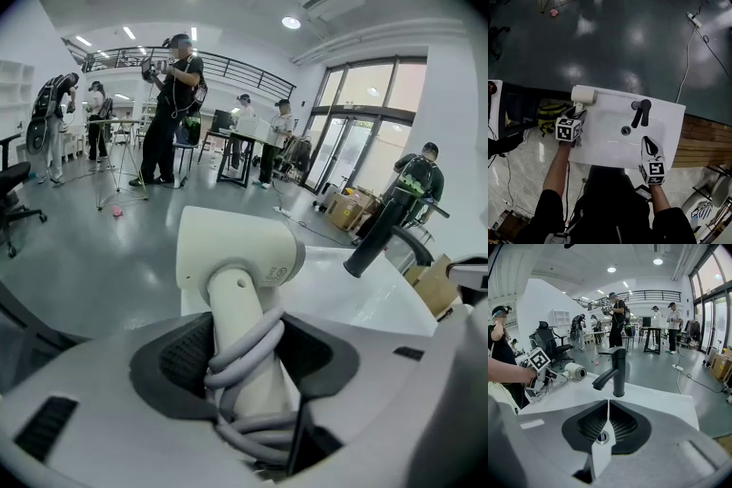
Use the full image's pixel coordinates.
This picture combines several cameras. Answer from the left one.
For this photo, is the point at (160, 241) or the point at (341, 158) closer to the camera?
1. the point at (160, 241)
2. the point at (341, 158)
1.

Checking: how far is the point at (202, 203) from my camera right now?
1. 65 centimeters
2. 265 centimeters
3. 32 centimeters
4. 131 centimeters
4.

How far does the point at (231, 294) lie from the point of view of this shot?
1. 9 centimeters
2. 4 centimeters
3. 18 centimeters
1.

